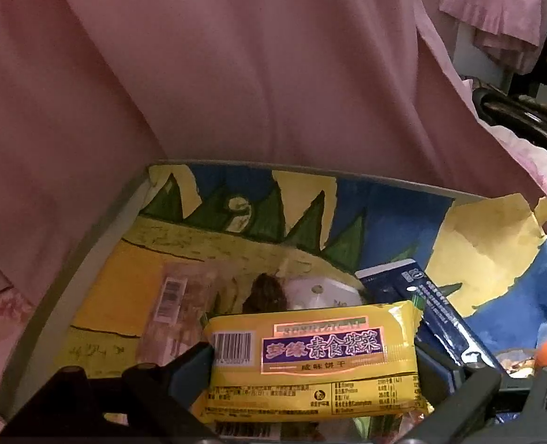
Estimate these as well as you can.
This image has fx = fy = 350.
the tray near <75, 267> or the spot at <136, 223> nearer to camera The tray near <75, 267>
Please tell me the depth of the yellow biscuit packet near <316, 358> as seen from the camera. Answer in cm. 12.8 cm
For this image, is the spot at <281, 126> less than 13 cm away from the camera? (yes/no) No
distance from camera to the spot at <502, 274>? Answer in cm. 22.9 cm
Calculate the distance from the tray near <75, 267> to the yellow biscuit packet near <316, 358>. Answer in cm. 19.7 cm
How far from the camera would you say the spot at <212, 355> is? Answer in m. 0.132 m
